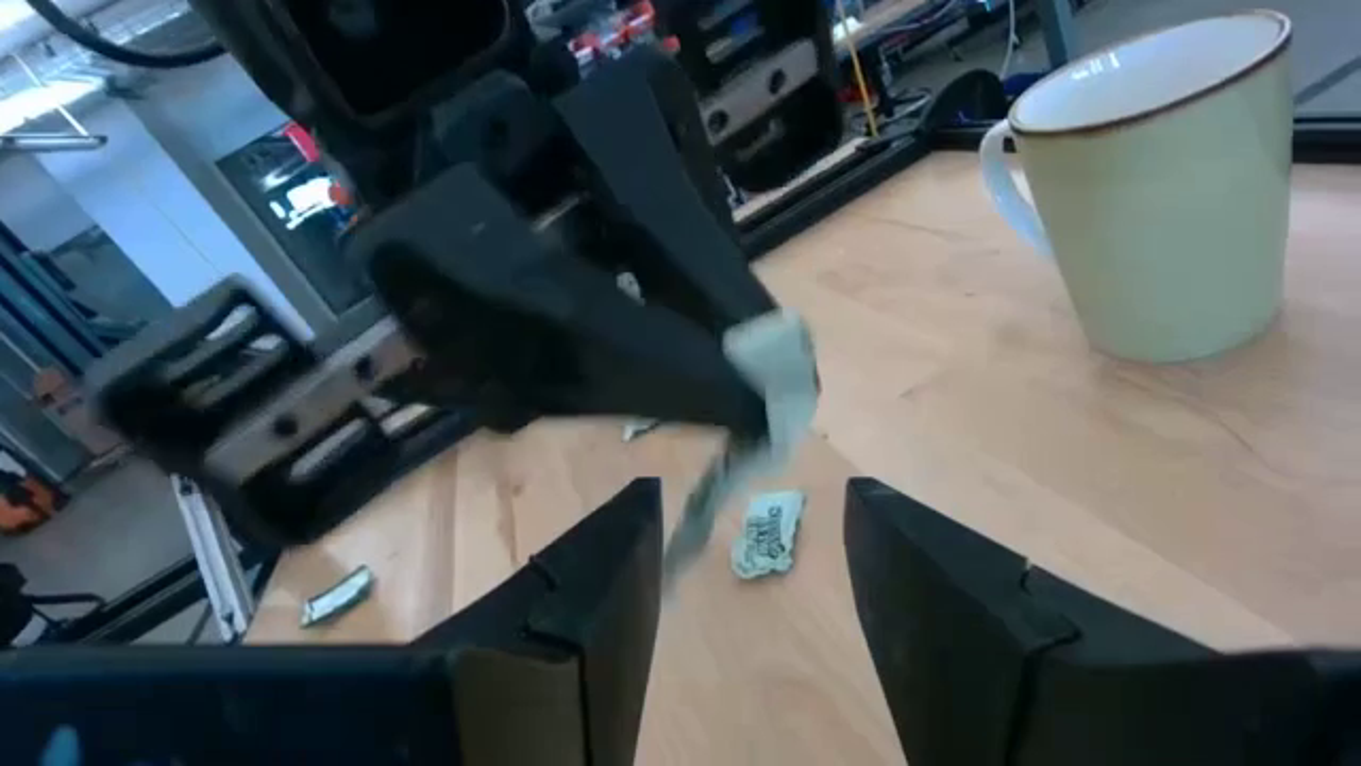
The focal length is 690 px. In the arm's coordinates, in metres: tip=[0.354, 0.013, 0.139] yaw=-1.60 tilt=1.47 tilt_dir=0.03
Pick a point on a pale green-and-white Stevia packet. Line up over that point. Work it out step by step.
Pale green-and-white Stevia packet: pixel (770, 371)
Going straight down, the gripper lands at: (748, 503)
Offset right in the picture ≈ 0.012 m
Offset up in the picture ≈ 0.002 m
Picture right, in the arm's axes = (cos(yaw), sin(yaw)) = (cos(-1.60), sin(-1.60)) = (-0.029, -1.000)
Picture up, in the arm's axes = (-sin(yaw), cos(yaw)) = (1.000, -0.029)
Move = offset right × picture right + offset up × picture up = 0.012 × (-0.029, -1.000) + 0.002 × (1.000, -0.029) = (0.002, -0.012) m
Goal = tip + move = (0.354, 0.013) + (0.002, -0.012) = (0.356, 0.001) m
Distance to move = √(0.002² + (-0.012)²) = 0.012 m
Lined up before the move (within 0.02 m)? 0.012 < 0.02, so yes
